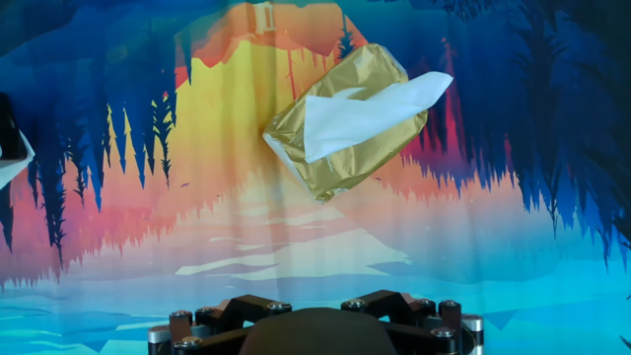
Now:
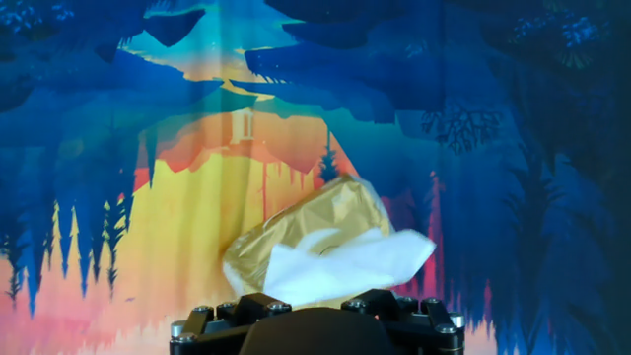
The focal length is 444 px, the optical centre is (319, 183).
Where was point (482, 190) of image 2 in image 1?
[491, 52]
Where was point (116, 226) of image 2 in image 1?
[164, 121]
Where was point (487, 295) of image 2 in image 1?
[507, 148]
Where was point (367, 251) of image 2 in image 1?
[391, 93]
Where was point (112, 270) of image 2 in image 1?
[166, 161]
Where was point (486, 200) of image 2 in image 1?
[496, 61]
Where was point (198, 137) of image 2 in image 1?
[227, 31]
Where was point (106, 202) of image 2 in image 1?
[153, 101]
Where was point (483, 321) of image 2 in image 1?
[506, 172]
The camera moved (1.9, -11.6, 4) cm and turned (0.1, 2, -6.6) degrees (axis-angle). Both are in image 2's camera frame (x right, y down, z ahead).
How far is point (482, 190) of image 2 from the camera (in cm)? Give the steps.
In image 1: (491, 52)
Lens distortion: small
With the camera's turn undone = (491, 52) rotated by (-0.1, -2, 6.6) degrees = (487, 74)
Disparity in y = 74 - 190 = -116 px
Pixels from centre = 74 - 183 = -109 px
Depth = (focal length · move down - pixels from centre · move ahead) / disparity = (444 · (-11.6) - (-109) · 4) / (-116) = (-5150.4 - (-436)) / (-116) = -4714.4 / (-116) = 40.6 cm
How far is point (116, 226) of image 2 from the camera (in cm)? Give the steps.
In image 1: (164, 121)
Lens distortion: small
With the camera's turn undone = (164, 121) rotated by (-0.1, -2, 6.6) degrees = (155, 102)
Disparity in y = 102 - 226 = -124 px
Pixels from centre = 102 - 183 = -81 px
Depth = (focal length · move down - pixels from centre · move ahead) / disparity = (444 · (-11.6) - (-81) · 4) / (-124) = (-5150.4 - (-324)) / (-124) = -4826.4 / (-124) = 38.9 cm
